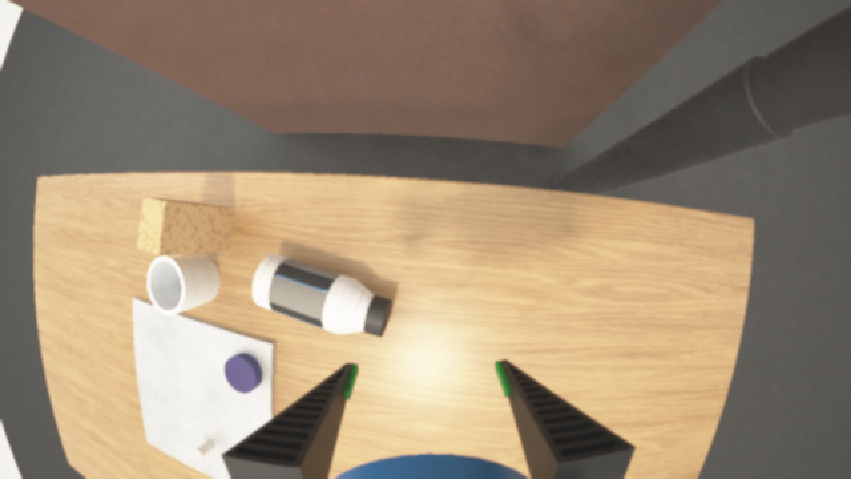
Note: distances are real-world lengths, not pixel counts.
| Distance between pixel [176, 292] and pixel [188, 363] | 8.0 centimetres |
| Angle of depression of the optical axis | 84° |
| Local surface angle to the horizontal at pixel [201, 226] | 90° |
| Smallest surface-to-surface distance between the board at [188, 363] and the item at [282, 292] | 3.9 centimetres |
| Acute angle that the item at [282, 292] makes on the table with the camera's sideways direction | 15° |
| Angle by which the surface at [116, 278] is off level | 0° |
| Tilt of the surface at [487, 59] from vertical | 0° |
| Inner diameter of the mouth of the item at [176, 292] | 4.4 centimetres |
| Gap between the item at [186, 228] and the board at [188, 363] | 7.4 centimetres |
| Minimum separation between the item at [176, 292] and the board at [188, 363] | 1.9 centimetres |
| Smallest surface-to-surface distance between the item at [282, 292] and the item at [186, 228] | 5.9 centimetres |
